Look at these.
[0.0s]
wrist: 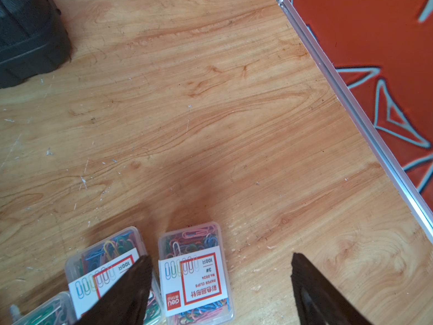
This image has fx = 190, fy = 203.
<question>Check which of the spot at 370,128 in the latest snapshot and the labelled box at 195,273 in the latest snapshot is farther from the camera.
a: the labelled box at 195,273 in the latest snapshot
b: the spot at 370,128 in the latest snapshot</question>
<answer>b</answer>
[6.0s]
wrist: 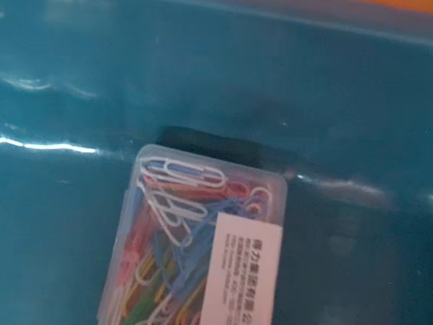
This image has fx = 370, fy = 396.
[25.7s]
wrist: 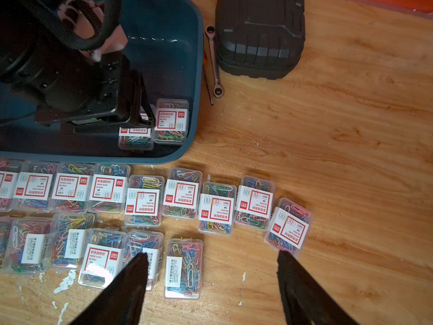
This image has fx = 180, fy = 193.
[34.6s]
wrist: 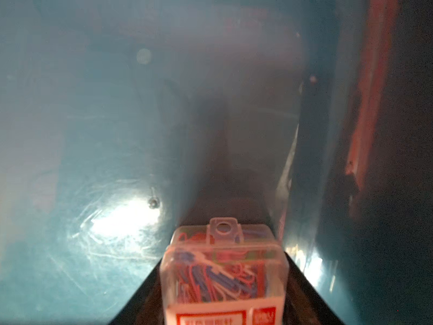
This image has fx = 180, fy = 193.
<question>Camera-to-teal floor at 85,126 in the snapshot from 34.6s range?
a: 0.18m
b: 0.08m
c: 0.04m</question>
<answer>b</answer>
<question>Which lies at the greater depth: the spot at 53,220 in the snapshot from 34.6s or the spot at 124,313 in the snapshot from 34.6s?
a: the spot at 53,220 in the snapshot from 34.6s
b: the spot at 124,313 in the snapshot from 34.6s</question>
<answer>a</answer>
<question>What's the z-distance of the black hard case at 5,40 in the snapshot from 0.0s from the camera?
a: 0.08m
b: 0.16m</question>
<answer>b</answer>
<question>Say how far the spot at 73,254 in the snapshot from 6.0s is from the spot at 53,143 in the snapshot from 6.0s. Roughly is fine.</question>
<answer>0.04m</answer>
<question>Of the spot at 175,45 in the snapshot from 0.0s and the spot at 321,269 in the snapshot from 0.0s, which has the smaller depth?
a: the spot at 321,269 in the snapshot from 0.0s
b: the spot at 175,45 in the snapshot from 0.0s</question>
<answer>a</answer>
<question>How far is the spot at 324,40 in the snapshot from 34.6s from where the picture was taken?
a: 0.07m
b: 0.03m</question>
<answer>a</answer>
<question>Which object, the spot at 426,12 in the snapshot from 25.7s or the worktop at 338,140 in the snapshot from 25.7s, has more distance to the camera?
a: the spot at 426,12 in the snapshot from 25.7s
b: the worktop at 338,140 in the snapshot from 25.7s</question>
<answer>a</answer>
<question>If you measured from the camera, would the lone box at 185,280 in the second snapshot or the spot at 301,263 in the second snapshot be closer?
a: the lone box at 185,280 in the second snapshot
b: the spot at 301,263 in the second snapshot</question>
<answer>a</answer>
